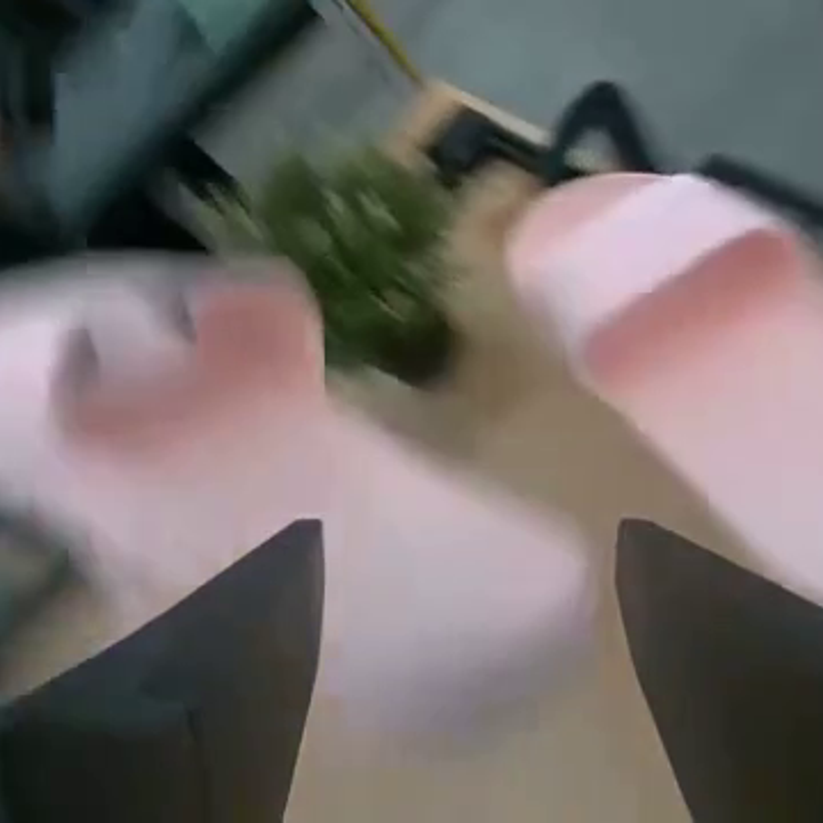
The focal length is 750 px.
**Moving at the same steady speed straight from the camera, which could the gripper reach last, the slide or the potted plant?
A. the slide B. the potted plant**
B. the potted plant

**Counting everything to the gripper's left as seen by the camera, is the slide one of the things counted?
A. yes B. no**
A. yes

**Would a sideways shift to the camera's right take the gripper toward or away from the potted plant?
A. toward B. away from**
B. away from

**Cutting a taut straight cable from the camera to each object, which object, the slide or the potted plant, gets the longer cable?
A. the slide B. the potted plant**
B. the potted plant

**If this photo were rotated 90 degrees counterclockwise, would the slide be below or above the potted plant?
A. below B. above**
A. below

